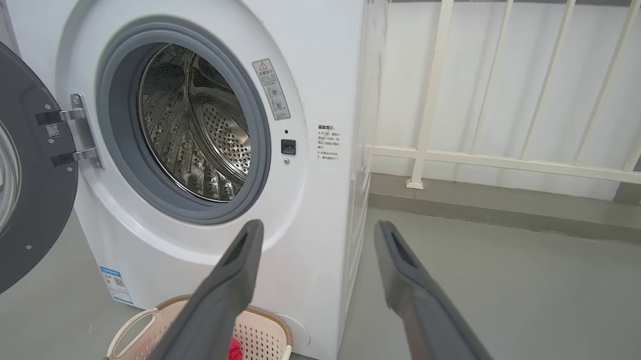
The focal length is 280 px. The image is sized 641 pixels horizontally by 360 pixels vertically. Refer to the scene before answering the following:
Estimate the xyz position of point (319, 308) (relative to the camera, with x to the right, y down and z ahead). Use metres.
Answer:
(-0.002, 0.244, 0.511)

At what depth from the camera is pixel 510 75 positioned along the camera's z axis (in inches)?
47.03

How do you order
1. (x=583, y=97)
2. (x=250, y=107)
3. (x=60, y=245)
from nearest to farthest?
(x=250, y=107), (x=60, y=245), (x=583, y=97)

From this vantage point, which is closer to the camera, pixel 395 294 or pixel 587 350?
pixel 395 294

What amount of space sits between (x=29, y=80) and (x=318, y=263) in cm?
56.4

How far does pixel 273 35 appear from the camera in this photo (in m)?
0.37

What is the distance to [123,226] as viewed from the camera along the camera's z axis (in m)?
0.57

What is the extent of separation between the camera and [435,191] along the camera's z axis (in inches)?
51.81

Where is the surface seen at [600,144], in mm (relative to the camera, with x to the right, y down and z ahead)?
(1152, -147, 1168)

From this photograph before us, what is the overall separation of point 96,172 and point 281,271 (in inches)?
17.26

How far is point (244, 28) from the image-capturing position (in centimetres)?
39.0

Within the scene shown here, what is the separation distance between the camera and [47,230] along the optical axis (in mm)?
472

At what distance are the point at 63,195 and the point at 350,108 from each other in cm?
54.7

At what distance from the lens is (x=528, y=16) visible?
1.12 metres

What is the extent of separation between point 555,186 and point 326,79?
4.784 feet

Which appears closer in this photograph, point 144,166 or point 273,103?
point 273,103

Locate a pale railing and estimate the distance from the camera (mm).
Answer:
[515, 163], 1228 mm

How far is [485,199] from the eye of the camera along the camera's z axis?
4.092 feet
